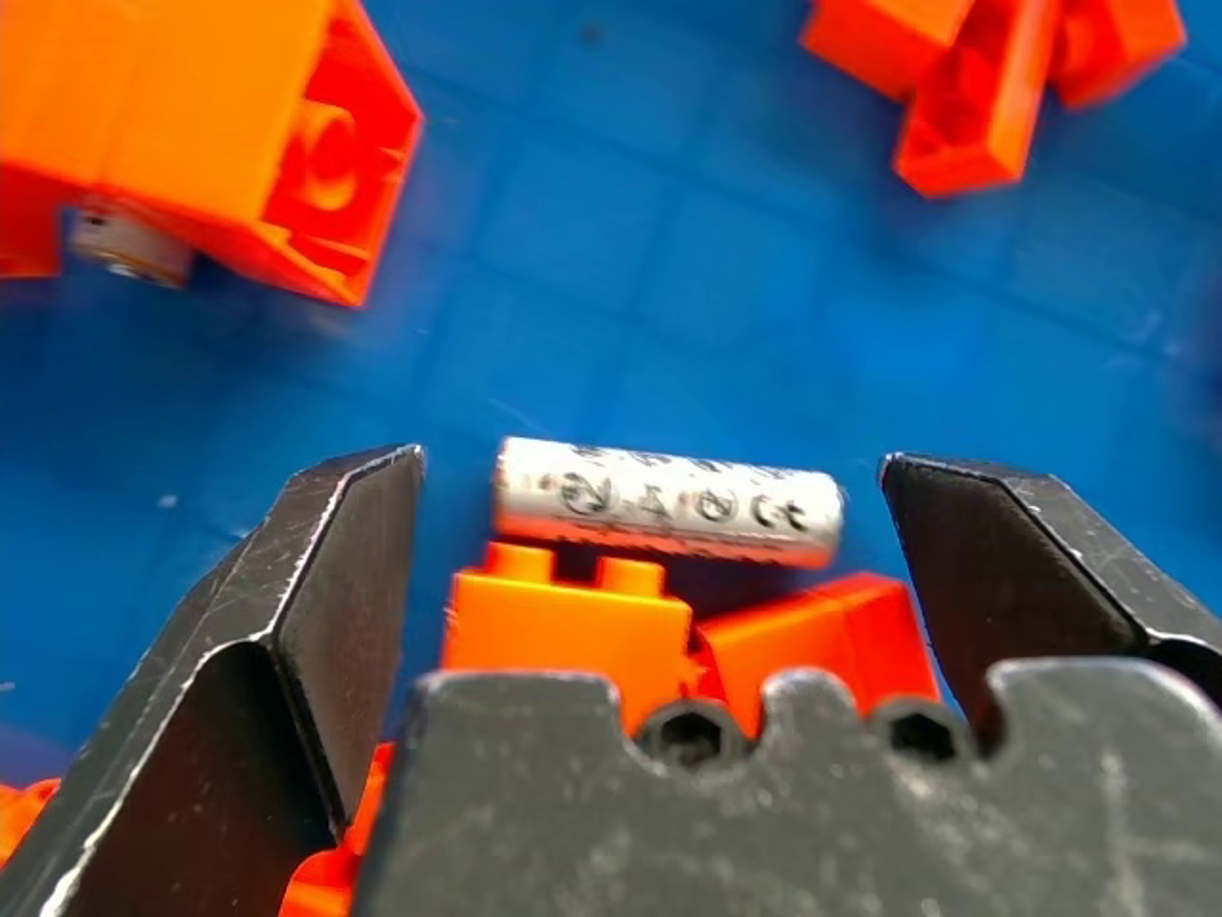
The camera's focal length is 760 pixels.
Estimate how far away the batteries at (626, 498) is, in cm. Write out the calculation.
Actual span: about 4.9 cm
Edge pixels: (496, 485), (843, 522)
Span in pixels = sqrt((843 - 496)^2 + (522 - 485)^2) = 349 px
Distance = focal length * actual span / span in pixels = 760 * 4.9 / 349 = 10.7 cm
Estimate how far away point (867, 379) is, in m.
0.123
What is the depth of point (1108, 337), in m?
0.128
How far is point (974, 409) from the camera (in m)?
0.124
